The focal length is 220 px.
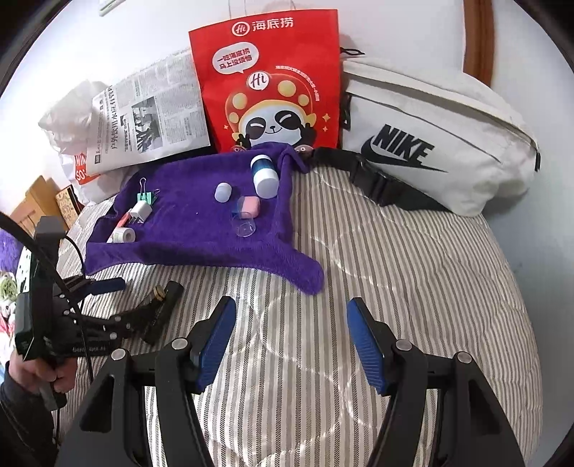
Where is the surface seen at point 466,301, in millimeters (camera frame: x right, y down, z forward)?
(200, 66, 189)

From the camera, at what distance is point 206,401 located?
0.151 meters

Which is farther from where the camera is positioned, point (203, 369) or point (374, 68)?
point (374, 68)

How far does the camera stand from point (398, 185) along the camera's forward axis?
0.269m

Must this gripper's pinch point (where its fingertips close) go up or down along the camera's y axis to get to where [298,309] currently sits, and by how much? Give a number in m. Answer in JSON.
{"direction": "down", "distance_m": 0.027}

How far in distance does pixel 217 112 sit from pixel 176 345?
37.0cm

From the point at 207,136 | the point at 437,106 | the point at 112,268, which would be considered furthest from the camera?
the point at 207,136

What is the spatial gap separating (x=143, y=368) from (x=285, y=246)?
168mm

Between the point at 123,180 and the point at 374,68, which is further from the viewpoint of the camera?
the point at 123,180

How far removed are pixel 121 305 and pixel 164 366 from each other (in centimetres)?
24.2

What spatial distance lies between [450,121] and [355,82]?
15.5 centimetres

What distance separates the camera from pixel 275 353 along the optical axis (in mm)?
183

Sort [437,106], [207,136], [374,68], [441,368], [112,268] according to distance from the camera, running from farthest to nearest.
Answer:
[207,136]
[112,268]
[374,68]
[437,106]
[441,368]

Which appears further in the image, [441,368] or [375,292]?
[375,292]

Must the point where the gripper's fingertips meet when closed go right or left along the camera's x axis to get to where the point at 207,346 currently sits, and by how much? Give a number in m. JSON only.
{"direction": "left", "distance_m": 0.033}

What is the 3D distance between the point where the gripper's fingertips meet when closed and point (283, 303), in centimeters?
8.9

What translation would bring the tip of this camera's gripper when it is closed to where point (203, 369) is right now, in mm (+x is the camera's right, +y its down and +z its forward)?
(-33, 8, -63)

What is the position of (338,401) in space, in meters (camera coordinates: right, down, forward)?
(0.040, 0.132, 0.149)

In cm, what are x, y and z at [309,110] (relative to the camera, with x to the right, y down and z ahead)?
(2.9, -21.5, 31.0)

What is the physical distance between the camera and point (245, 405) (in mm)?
151

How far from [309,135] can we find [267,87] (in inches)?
4.33

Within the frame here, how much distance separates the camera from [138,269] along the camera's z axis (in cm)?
25.5

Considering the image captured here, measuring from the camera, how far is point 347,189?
0.324 meters

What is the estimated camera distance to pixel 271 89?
0.937 feet

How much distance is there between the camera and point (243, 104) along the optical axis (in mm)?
305

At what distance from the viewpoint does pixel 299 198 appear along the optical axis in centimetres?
31.5

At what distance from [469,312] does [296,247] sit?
22.1cm
